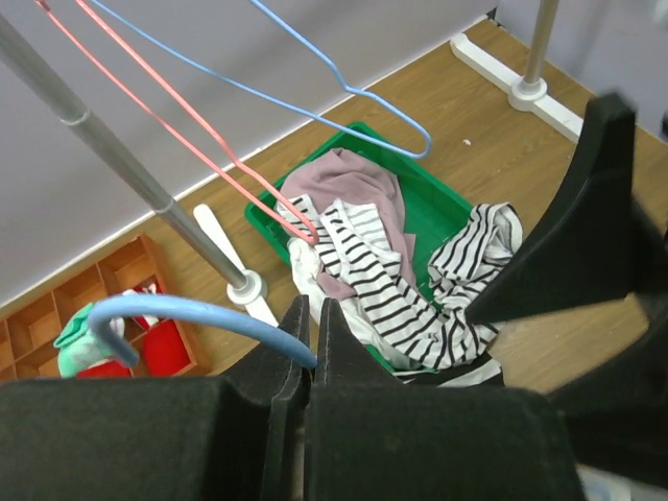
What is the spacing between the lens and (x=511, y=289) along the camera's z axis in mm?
199

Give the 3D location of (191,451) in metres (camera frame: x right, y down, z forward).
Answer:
(-0.012, 0.016, 0.032)

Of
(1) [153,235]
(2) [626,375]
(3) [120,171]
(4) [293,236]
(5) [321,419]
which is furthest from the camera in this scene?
(1) [153,235]

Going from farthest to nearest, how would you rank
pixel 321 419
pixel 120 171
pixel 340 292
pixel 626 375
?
pixel 340 292, pixel 120 171, pixel 626 375, pixel 321 419

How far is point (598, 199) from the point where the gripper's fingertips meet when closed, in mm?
119

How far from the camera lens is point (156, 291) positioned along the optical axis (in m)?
0.649

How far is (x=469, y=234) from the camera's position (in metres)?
0.549

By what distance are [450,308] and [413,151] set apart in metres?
0.319

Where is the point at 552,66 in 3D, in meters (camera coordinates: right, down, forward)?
(0.391, -0.342, 0.731)

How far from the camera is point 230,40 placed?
602mm

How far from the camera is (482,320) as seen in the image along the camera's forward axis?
0.708 feet

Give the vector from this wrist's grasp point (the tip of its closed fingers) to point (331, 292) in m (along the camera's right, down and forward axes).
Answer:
(-0.001, 0.030, 0.386)

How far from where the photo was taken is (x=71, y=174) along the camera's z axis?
0.631m

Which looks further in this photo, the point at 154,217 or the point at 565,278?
the point at 154,217

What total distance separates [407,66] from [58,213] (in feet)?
2.235

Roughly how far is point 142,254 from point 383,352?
45.8cm

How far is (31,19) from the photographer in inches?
18.43

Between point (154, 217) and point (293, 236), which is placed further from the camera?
point (154, 217)

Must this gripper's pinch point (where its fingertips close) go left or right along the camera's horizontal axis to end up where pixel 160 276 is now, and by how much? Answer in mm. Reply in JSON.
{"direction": "left", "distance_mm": 270}

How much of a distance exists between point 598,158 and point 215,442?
0.550ft

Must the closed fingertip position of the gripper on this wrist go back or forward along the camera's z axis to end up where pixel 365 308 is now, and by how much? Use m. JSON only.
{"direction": "forward", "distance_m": 0.371}

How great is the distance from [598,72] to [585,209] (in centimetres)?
71.2

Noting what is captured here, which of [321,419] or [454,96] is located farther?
[454,96]

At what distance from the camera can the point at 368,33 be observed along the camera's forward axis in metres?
0.715

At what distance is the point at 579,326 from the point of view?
537 millimetres

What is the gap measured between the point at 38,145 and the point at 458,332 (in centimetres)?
62.5

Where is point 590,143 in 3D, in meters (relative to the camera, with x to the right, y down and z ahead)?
(0.098, -0.043, 0.157)
